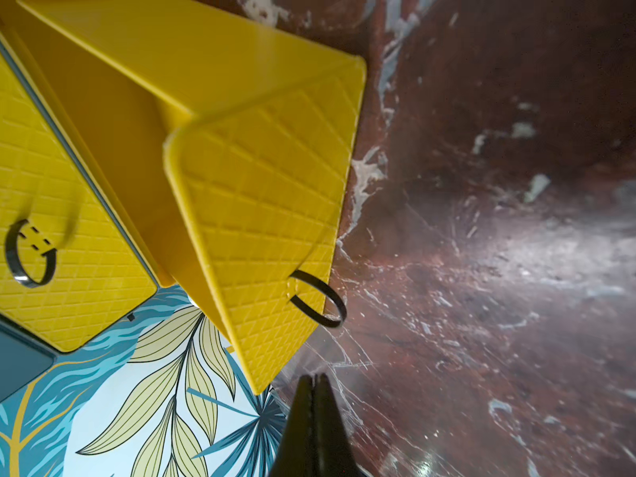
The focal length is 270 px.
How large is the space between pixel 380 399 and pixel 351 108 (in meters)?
0.21

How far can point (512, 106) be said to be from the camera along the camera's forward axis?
0.220 ft

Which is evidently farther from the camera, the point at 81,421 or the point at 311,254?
the point at 81,421

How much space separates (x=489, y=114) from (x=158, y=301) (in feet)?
2.31

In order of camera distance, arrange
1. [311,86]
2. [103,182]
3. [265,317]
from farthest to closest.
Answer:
[103,182], [265,317], [311,86]

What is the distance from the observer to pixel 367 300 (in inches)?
6.17

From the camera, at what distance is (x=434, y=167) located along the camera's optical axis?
8.9 centimetres

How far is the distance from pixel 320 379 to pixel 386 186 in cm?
7.0

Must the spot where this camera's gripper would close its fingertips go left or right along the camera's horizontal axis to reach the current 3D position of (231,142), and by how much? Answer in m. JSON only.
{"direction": "left", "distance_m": 0.018}

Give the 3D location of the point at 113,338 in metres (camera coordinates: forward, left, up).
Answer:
(0.560, 0.437, -0.199)

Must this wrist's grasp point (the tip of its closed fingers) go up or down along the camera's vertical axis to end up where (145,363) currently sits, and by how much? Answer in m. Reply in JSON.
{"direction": "down", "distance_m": 0.207}

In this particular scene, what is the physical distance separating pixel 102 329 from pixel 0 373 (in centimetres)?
5.3

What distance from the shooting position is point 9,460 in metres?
0.46

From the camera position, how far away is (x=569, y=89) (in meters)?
0.06

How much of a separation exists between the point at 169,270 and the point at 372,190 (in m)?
0.20

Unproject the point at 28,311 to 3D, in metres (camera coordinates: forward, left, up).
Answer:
(0.156, 0.173, -0.041)

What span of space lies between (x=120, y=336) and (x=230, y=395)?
0.28 metres

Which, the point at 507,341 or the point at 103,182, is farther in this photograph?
the point at 103,182

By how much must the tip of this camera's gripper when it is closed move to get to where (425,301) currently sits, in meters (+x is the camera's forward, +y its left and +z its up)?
(0.028, -0.051, 0.022)

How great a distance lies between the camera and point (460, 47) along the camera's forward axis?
68 millimetres

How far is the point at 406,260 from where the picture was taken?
0.390 ft

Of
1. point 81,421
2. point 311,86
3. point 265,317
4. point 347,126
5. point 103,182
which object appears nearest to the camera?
point 311,86

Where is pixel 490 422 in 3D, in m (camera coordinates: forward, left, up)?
(0.136, -0.085, -0.085)

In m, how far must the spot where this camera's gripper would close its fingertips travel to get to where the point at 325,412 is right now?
0.02

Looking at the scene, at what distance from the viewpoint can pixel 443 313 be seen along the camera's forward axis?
0.12 metres

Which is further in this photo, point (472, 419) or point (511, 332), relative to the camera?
point (472, 419)

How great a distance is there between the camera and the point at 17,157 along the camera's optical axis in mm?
118
